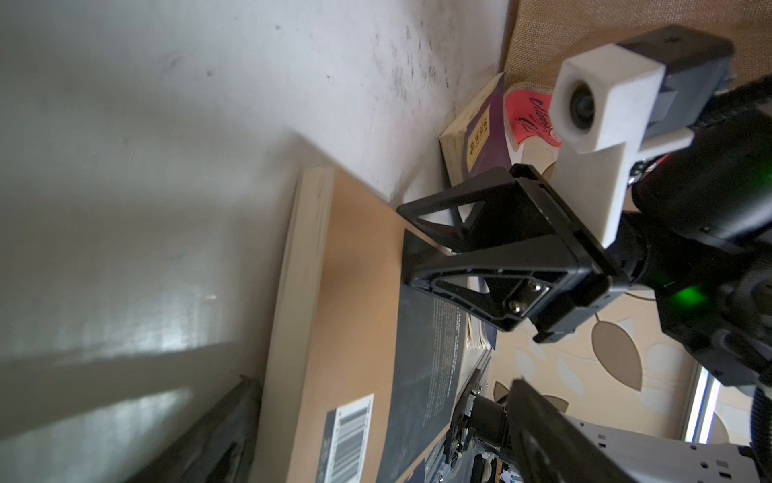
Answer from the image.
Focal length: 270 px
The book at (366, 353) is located 2.8cm from the end effector's fingertips.
